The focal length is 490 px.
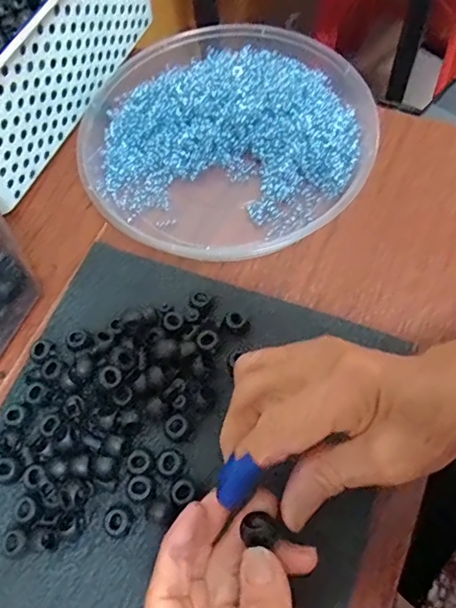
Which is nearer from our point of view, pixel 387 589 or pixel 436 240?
pixel 387 589

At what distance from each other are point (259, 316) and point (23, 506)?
194 mm

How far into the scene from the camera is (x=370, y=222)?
39.4 cm

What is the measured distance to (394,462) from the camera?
8.56 inches

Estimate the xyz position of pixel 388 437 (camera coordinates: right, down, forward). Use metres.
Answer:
(0.070, 0.058, 0.217)

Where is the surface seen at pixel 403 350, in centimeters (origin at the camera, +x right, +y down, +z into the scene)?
(11.8, 3.1, 33.4)

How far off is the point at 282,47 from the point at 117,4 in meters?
0.151

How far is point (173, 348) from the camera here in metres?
0.327

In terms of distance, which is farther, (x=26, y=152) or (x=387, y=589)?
(x=26, y=152)

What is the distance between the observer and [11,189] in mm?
401

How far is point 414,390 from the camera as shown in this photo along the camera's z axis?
0.221 meters

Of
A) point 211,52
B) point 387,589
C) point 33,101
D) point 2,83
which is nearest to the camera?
point 387,589

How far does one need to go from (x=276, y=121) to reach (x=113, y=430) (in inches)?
10.42

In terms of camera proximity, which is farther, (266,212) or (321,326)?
(266,212)

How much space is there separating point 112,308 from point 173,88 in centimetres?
19.6

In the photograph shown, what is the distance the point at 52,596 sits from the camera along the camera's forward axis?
0.962 ft

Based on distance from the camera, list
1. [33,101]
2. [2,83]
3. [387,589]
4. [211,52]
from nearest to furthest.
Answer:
[387,589] < [2,83] < [33,101] < [211,52]

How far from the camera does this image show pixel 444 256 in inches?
14.86

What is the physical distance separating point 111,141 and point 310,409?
0.306 metres

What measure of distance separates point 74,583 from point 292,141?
13.49 inches

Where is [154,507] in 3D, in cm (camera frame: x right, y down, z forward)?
(-4.4, 12.2, 29.7)

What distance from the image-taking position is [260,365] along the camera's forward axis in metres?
0.252

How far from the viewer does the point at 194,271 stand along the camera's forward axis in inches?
14.62
